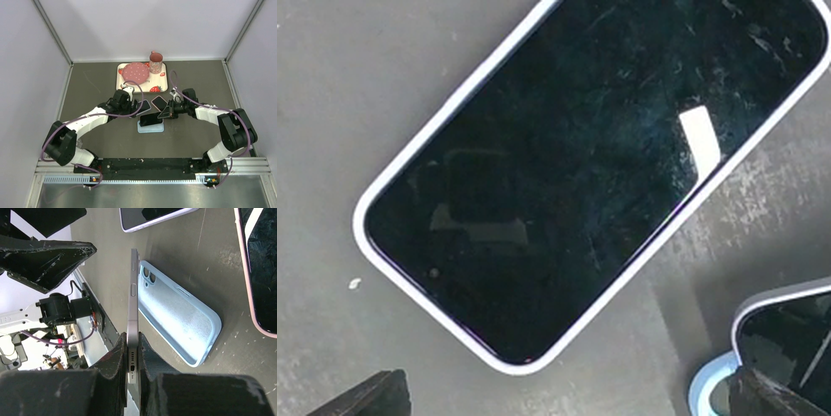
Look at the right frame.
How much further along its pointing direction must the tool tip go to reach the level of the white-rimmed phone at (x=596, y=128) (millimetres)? 84mm from the fingertips.
